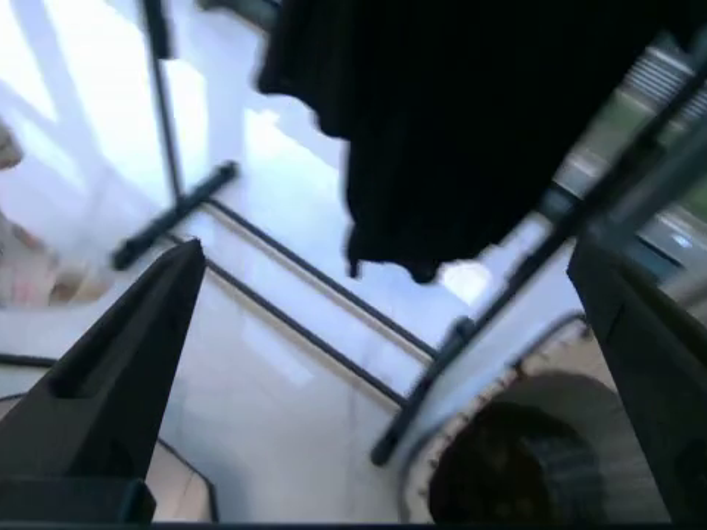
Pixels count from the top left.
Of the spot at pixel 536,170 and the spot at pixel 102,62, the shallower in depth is the spot at pixel 536,170.
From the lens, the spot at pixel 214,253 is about 46.2 inches away.
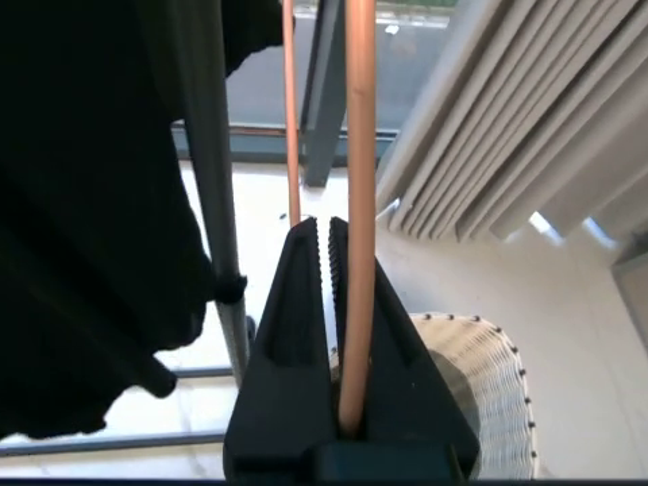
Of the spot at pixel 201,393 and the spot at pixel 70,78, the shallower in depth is the spot at pixel 70,78.
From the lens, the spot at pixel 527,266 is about 58.3 inches away.
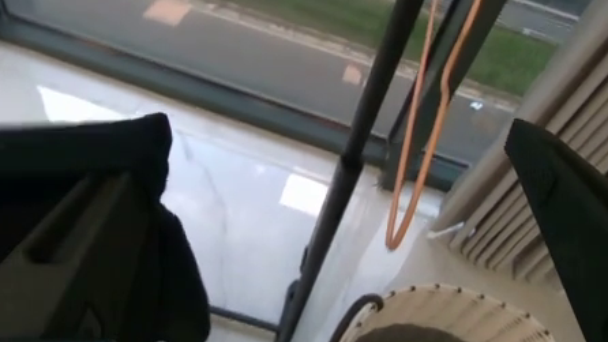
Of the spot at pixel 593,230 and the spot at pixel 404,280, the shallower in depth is the spot at pixel 593,230.
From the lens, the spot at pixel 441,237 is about 57.8 inches away.
